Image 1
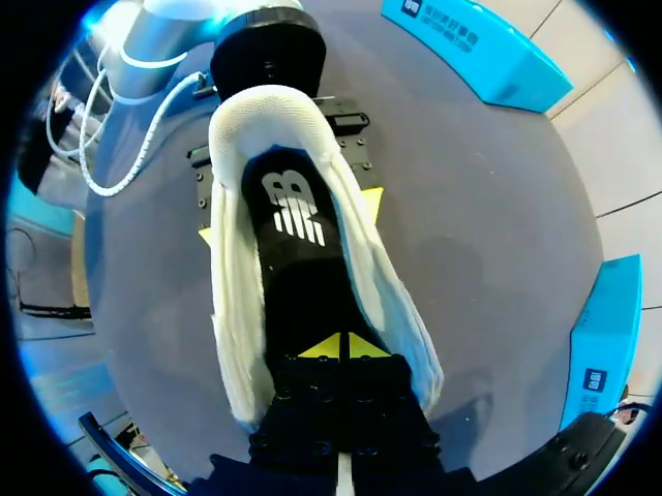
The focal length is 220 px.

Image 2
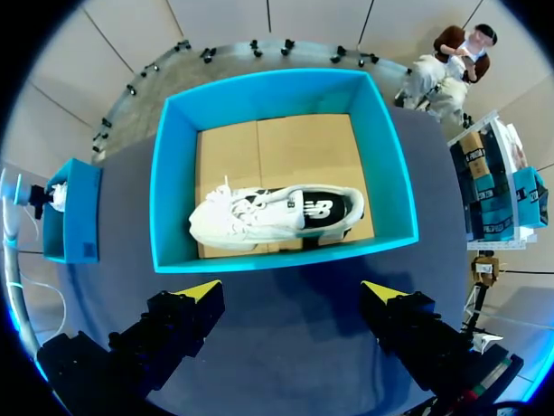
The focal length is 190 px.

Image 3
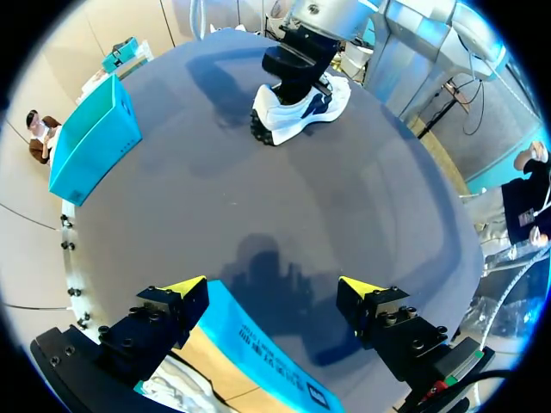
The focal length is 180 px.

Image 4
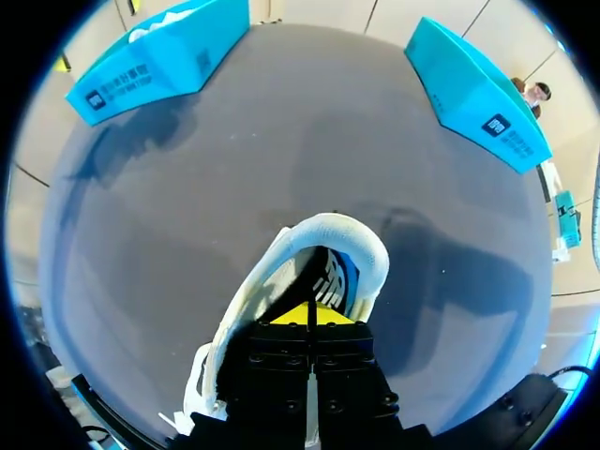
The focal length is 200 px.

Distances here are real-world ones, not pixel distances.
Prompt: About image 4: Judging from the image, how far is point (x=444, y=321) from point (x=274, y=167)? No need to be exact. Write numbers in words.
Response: Twenty-eight centimetres

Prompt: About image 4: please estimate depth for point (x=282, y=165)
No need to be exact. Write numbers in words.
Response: Twenty centimetres

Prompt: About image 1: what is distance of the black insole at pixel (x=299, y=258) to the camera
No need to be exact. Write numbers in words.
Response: Thirteen centimetres

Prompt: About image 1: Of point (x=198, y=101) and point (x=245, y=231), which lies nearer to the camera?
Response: Point (x=245, y=231)

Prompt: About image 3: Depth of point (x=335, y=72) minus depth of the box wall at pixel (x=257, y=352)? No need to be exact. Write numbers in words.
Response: Twenty-eight centimetres

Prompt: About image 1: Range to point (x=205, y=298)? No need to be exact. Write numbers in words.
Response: Fifteen centimetres

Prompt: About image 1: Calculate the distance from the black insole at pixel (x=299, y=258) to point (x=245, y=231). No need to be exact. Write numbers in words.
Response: Four centimetres

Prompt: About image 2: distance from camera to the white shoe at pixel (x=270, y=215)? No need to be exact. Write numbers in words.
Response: Twenty-six centimetres

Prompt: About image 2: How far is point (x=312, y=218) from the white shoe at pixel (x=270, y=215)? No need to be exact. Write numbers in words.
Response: Eight centimetres

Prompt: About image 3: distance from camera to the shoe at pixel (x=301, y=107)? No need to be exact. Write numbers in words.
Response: Thirty centimetres

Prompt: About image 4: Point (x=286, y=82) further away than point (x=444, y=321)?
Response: Yep

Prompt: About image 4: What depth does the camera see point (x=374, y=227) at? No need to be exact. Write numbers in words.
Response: Twenty centimetres

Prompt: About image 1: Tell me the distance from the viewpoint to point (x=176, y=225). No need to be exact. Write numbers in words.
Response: Sixteen centimetres

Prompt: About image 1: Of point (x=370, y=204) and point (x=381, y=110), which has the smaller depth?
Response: Point (x=370, y=204)

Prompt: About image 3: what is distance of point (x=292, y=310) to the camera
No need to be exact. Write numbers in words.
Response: Twenty-seven centimetres

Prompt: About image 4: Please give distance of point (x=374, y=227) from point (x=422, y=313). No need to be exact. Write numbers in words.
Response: Twelve centimetres

